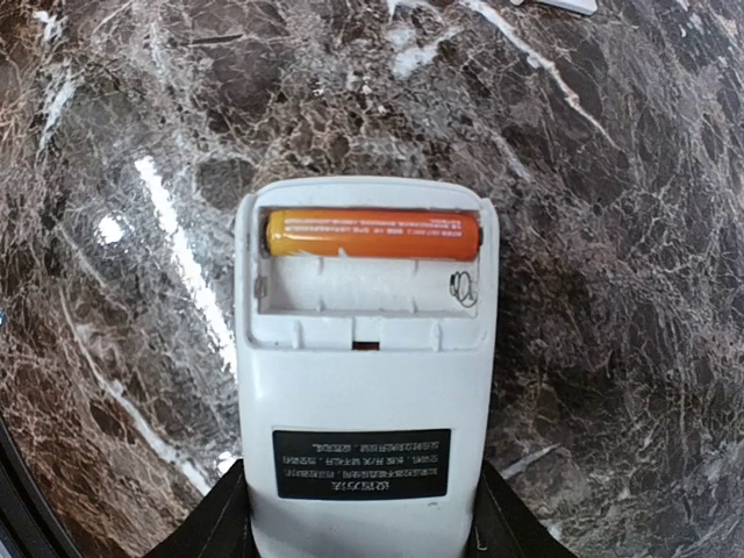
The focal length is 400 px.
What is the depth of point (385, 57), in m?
0.10
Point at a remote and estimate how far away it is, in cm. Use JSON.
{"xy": [363, 395], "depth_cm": 7.7}
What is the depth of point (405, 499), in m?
0.08
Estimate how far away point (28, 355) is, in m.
0.11
